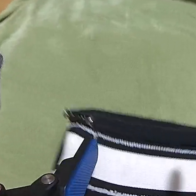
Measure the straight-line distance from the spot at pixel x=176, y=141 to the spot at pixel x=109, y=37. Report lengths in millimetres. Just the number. 230
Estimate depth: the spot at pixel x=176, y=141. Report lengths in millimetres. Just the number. 160
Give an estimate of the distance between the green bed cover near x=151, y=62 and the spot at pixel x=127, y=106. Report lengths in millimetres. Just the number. 99
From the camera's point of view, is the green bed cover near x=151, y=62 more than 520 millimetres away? No
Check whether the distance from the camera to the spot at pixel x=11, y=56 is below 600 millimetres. Yes
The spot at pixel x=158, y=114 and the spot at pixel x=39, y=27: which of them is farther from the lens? spot at pixel x=39, y=27
